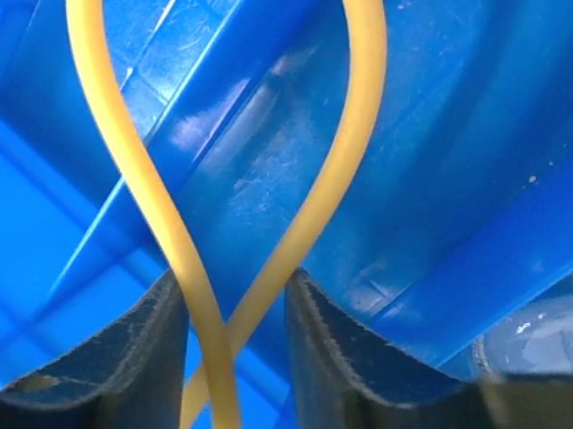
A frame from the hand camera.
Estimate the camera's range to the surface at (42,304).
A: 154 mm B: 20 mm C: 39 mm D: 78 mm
A: 154 mm
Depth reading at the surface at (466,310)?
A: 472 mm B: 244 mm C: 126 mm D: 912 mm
C: 126 mm
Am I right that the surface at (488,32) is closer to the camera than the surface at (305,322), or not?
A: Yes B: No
B: No
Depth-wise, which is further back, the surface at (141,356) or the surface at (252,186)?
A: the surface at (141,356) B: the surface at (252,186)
B: the surface at (252,186)
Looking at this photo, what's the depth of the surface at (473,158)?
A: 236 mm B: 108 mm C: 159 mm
C: 159 mm
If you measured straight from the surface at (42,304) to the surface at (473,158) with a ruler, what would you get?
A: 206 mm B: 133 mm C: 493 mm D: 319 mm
B: 133 mm
